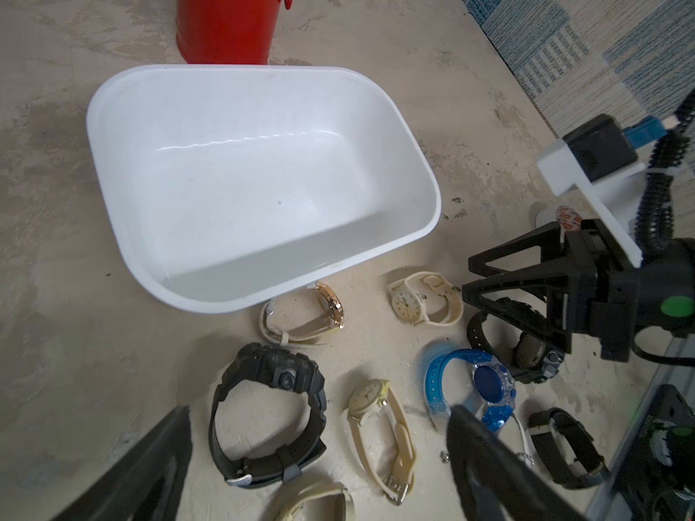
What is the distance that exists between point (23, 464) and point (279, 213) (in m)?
0.21

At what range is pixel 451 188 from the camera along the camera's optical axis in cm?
37.5

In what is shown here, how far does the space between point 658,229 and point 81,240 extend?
0.37 meters

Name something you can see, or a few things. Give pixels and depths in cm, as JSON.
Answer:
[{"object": "chunky black watch", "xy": [270, 415], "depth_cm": 20.0}]

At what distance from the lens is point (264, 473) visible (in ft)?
0.56

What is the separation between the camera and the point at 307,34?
1.165ft

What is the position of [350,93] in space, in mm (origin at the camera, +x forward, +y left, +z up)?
(279, -2, 152)

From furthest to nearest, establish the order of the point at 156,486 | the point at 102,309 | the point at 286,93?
1. the point at 286,93
2. the point at 102,309
3. the point at 156,486

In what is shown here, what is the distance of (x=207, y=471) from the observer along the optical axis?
0.17m

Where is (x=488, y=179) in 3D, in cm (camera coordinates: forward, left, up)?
(42.1, -19.2, 10.5)

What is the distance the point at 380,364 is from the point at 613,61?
621mm

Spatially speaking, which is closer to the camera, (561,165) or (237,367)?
(237,367)

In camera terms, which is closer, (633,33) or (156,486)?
(156,486)

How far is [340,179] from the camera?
29.3 centimetres

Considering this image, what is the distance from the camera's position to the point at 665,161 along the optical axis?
190 millimetres

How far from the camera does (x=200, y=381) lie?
0.19 metres

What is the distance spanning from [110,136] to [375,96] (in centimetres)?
22.3

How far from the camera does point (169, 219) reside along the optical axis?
206 millimetres
